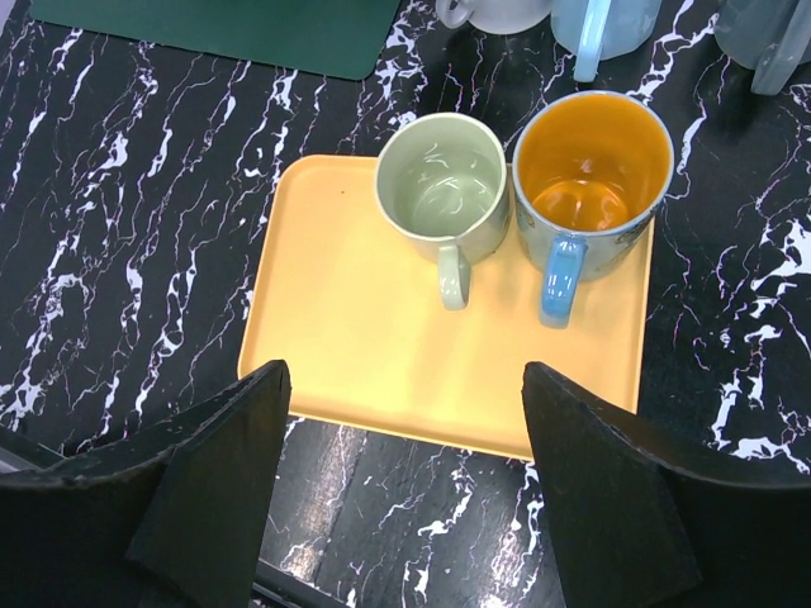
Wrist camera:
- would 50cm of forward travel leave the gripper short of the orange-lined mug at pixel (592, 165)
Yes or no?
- No
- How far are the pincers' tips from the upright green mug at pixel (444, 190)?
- About 27.7cm.
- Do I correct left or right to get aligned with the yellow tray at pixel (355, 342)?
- Left, as far as I can tell.
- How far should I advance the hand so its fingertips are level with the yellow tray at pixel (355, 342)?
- 15.7cm.
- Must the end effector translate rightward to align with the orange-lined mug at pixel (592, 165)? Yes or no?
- Yes
